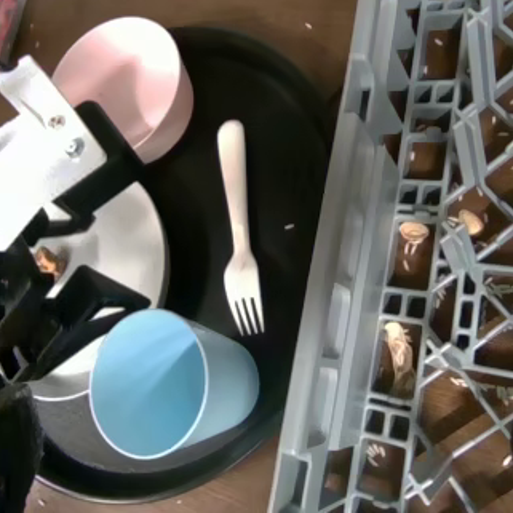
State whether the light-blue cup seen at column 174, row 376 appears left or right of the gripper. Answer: Left
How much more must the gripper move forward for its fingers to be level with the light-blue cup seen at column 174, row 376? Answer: Around 19.7 centimeters
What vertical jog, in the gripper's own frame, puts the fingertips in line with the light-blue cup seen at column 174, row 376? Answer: Down by 16.1 centimeters
